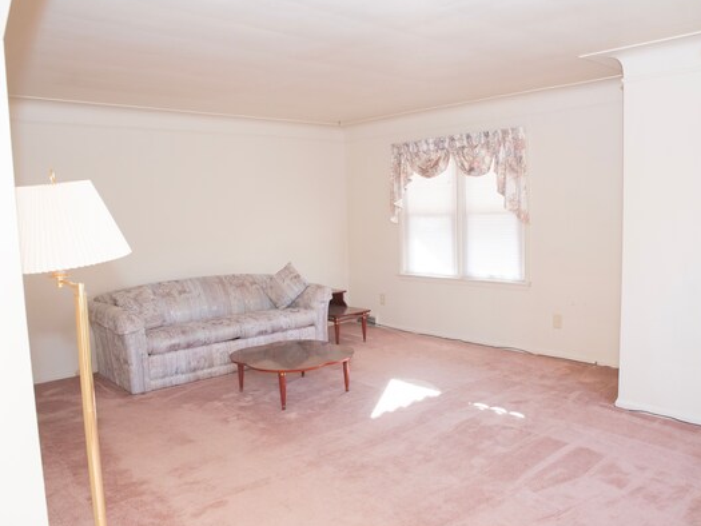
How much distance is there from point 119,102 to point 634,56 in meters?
4.06

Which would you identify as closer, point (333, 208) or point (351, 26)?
point (351, 26)

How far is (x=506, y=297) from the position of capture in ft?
18.4

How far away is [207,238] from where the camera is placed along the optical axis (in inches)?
239

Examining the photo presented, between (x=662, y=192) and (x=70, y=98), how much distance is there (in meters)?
4.55

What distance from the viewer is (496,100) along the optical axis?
5444 millimetres

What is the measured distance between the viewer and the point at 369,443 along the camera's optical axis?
3.55 m

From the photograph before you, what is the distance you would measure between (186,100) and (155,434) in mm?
2814

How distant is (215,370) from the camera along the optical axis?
5.08 m

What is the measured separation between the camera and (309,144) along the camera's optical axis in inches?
268

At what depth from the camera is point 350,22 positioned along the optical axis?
9.84 ft

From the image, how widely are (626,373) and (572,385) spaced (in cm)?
57

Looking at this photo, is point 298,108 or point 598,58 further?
point 298,108

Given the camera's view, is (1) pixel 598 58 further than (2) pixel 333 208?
No

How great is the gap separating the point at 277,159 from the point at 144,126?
4.90 ft

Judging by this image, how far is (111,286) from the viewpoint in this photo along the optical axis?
5445 mm

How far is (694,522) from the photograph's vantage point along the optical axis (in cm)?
254

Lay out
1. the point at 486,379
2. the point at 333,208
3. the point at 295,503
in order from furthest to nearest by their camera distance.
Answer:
the point at 333,208 > the point at 486,379 > the point at 295,503

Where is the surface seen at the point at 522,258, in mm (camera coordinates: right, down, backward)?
(1644, -44, -5477)

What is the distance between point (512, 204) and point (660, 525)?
11.0 ft

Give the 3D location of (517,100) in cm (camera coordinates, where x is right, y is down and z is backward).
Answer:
(154, -149, -530)

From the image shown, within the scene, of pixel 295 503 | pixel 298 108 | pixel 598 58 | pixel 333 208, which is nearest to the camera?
pixel 295 503

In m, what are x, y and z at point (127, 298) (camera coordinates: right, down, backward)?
(-1.90, 0.30, -5.04)
